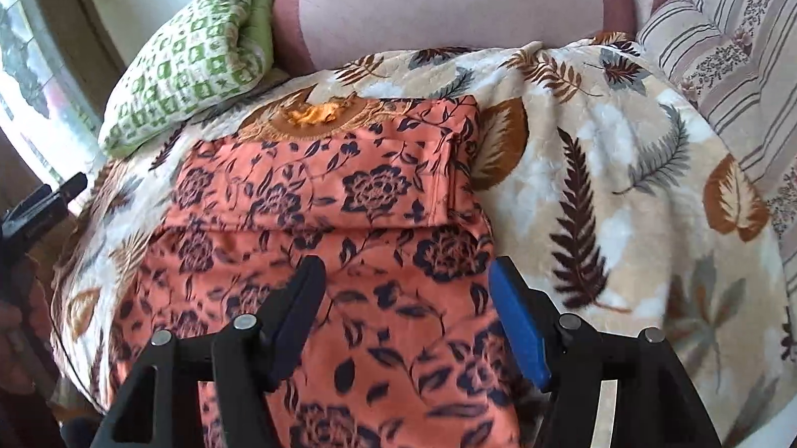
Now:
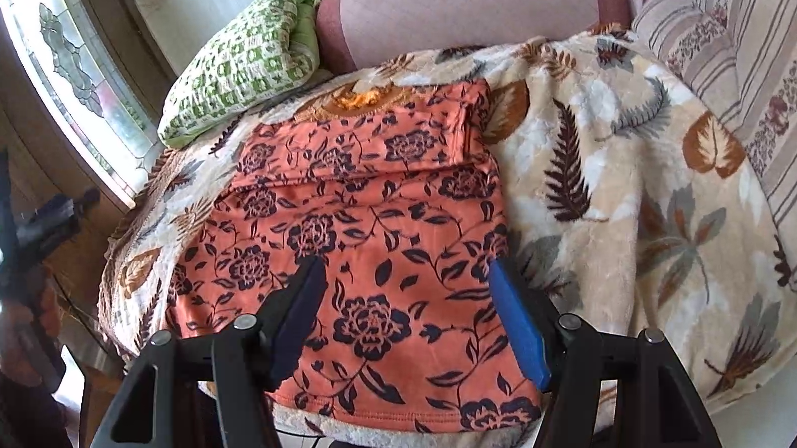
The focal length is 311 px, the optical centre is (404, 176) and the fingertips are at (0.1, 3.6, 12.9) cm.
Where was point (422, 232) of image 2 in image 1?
[393, 327]
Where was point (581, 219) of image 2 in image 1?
[595, 304]
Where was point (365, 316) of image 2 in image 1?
[325, 426]
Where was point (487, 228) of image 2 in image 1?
[478, 324]
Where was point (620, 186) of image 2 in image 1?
[649, 270]
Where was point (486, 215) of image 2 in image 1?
[477, 306]
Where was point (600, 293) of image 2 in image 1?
[613, 406]
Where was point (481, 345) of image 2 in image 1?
out of view
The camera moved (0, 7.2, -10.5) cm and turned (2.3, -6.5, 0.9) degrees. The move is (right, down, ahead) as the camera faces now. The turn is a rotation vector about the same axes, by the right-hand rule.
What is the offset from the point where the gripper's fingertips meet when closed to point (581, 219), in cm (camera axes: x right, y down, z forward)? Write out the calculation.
Match in image 1: (595, 304)
Lens distortion: too large to triangulate
Depth ~ 29.9 cm
Right of the camera ~ 19.5 cm
Down from the camera ~ 4.7 cm
Offset = (right, down, depth) - fingertips = (19.5, 4.7, 29.9) - (0.1, 3.6, 12.9) = (19.4, 1.1, 17.0) cm
If I closed now, would that point be between the fingertips? no
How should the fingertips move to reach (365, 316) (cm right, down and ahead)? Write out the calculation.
Match in image 1: (325, 426)
Lens distortion: too large to triangulate
Depth ~ 28.9 cm
Right of the camera ~ -3.9 cm
Down from the camera ~ 14.0 cm
Offset = (right, down, depth) - fingertips = (-3.9, 14.0, 28.9) - (0.1, 3.6, 12.9) = (-4.0, 10.4, 16.0) cm
If I closed now, would that point be between the fingertips? no
